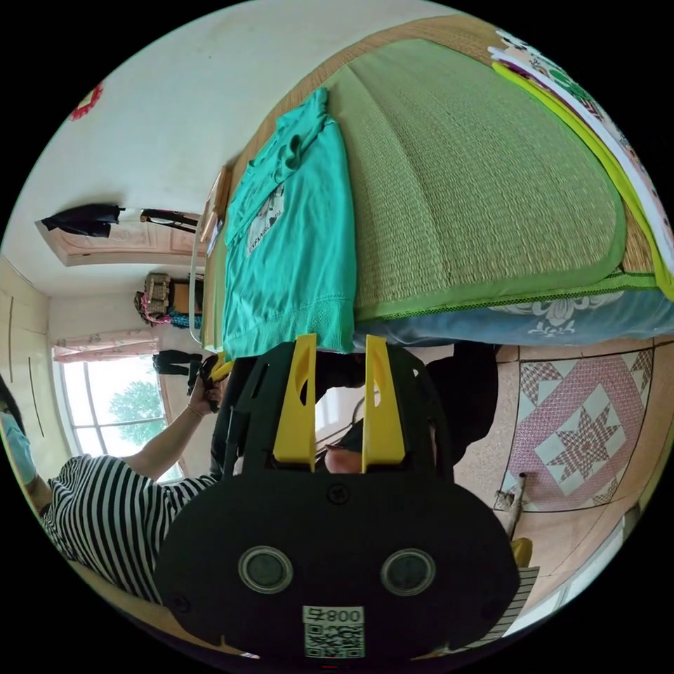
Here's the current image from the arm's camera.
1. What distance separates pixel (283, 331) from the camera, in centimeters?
37.7 cm.
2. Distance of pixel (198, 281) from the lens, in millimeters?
2336 mm.
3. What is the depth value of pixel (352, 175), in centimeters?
25.4 cm.
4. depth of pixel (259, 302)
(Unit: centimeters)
45.6 cm.
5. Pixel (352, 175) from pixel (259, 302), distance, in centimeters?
34.4 cm.
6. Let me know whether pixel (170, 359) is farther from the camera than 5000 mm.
No.
